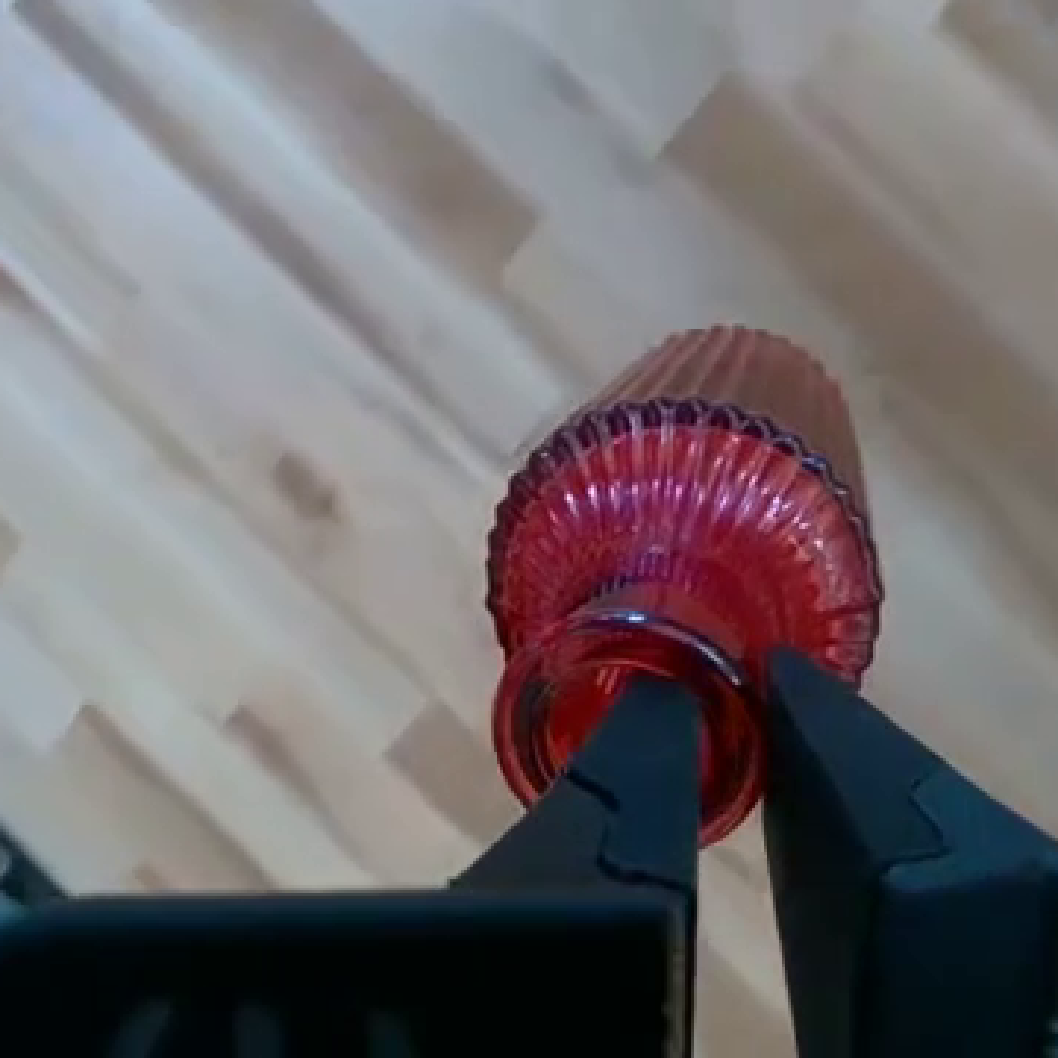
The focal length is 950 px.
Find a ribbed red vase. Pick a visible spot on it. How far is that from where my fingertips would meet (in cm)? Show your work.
Where the fingertips would meet: pixel (726, 690), depth ~ 10.9 cm
Ribbed red vase: pixel (683, 548), depth ~ 11.7 cm
Ahead = object depth - fingertip depth = 11.7 - 10.9 = 0.8 cm
Right of the fingertips ~ -0.5 cm
Down from the fingertips ~ -1.6 cm
Straight-line distance = sqrt(ahead**2 + right**2 + down**2) = sqrt(0.8**2 + (-0.5)**2 + (-1.6)**2) = 1.9 cm
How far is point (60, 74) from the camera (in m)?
0.392
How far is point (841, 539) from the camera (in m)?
0.122
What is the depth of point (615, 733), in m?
0.081
